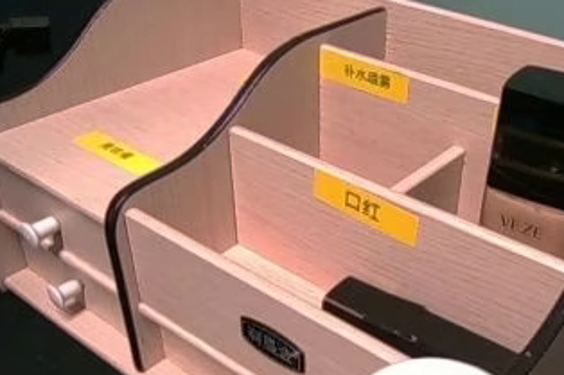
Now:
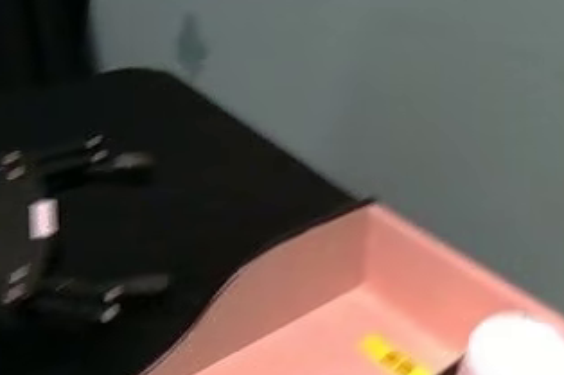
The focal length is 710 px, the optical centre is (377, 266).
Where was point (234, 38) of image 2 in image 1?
out of view
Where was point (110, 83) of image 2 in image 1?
out of view
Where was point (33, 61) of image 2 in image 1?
out of view
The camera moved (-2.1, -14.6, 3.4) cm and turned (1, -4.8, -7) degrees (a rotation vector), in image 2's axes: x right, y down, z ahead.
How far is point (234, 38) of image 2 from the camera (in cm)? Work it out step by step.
In image 1: out of view, so can't triangulate
Depth by eye: about 72.6 cm
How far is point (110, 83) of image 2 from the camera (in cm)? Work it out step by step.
In image 1: out of view, so can't triangulate
Depth by eye: about 80.4 cm
